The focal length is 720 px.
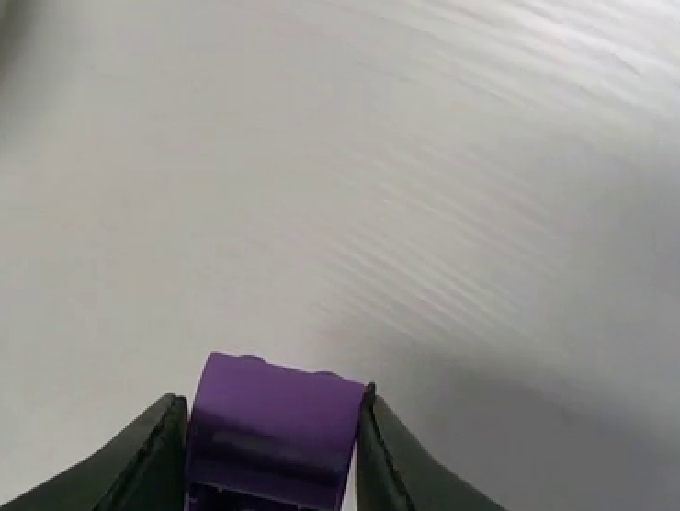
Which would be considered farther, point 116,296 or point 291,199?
point 116,296

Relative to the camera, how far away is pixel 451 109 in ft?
0.714

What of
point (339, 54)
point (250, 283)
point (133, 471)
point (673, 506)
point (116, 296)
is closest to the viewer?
point (133, 471)

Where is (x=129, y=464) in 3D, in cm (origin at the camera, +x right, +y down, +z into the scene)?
(-3.0, 2.9, 9.8)

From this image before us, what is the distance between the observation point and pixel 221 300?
261mm

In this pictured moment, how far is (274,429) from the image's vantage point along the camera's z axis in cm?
13.2

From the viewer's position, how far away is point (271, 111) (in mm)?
242

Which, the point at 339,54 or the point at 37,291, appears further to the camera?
the point at 37,291

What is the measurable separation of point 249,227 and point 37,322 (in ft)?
0.387

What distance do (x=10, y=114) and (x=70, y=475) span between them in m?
0.238

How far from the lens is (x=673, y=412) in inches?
7.95

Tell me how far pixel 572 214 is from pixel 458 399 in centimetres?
6.7

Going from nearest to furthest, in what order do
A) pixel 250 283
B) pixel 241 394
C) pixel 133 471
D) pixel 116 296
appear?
pixel 133 471 → pixel 241 394 → pixel 250 283 → pixel 116 296

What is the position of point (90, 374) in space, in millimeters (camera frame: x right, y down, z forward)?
(-105, 50, 295)

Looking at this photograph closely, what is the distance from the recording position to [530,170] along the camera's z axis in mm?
210

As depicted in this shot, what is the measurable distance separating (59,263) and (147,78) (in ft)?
0.287

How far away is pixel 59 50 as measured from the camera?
27.7cm

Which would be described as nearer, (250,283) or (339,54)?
(339,54)

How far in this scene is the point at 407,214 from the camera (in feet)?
0.746

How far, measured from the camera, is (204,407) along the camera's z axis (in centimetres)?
13.4

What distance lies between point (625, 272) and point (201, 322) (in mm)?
147

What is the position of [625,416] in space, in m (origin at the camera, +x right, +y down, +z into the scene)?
(0.082, 0.046, 0.207)

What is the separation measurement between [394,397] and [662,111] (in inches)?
4.53
